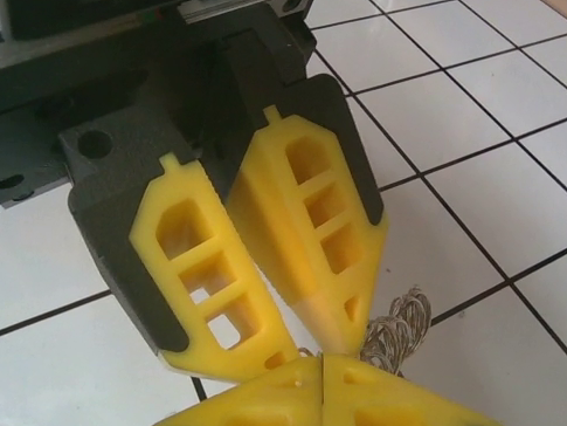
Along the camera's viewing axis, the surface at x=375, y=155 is 35.3 centimeters out.
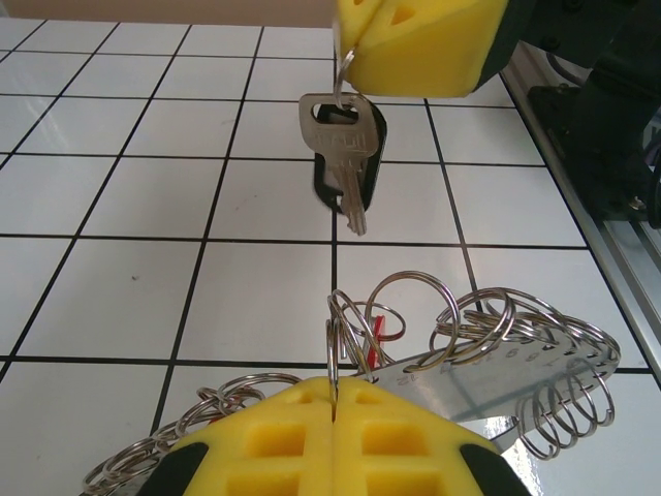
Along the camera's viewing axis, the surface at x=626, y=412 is 23.8 centimeters out.
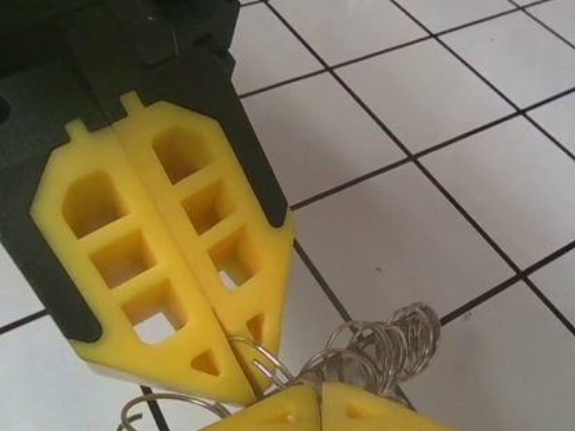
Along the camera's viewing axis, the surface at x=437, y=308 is 28.2 centimeters out.
